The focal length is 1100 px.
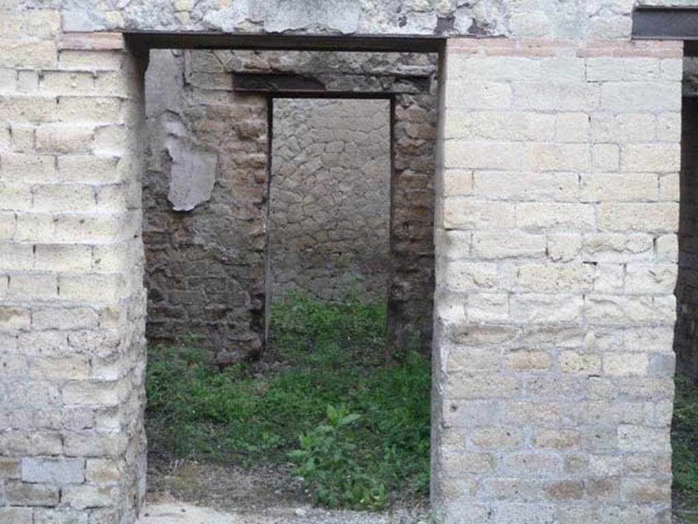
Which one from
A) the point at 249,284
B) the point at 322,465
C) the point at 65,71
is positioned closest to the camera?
the point at 65,71

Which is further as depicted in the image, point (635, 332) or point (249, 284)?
point (249, 284)

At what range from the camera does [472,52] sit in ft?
16.7

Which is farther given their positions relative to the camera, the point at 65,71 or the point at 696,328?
the point at 696,328

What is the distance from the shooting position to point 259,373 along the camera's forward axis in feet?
29.2

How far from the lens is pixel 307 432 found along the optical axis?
6836 mm

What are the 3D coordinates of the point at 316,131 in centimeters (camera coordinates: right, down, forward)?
(-36, -147, 1238)

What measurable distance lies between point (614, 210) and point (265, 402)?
348cm

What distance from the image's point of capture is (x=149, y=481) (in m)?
6.15

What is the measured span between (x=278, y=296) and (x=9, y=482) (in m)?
7.50

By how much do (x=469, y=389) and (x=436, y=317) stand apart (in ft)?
1.33

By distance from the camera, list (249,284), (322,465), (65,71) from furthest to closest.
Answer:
(249,284), (322,465), (65,71)

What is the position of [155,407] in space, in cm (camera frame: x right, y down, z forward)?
(-128, 96, 730)

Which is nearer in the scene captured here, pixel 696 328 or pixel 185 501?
pixel 185 501

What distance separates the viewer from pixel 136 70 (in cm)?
547

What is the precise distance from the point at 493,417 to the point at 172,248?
14.0ft

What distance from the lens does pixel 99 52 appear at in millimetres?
5094

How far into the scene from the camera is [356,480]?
5945mm

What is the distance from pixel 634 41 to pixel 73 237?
109 inches

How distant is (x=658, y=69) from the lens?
5.12m

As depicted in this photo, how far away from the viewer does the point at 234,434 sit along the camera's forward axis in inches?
282

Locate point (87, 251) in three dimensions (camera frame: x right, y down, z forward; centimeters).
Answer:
(-121, -5, 509)

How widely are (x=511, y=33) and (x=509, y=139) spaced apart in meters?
0.49
